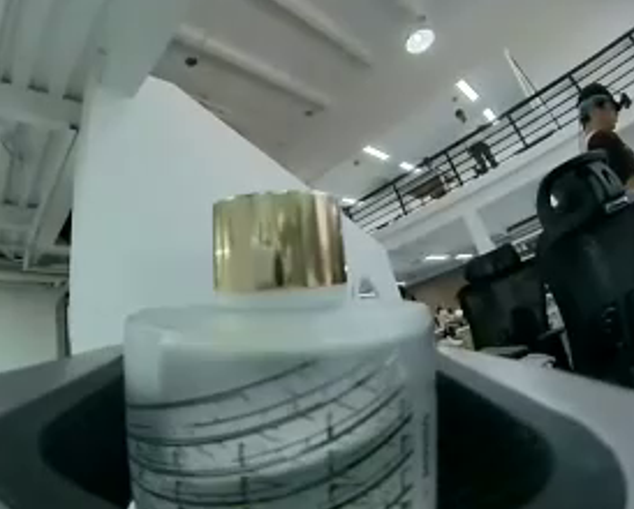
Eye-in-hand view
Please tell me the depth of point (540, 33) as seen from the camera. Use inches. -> 183.4
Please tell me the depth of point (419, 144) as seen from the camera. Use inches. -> 279.5
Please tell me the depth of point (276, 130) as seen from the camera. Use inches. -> 283.9
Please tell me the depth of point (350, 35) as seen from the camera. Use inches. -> 218.7
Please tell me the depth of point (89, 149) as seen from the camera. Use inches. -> 53.6
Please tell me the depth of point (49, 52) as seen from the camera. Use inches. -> 51.9
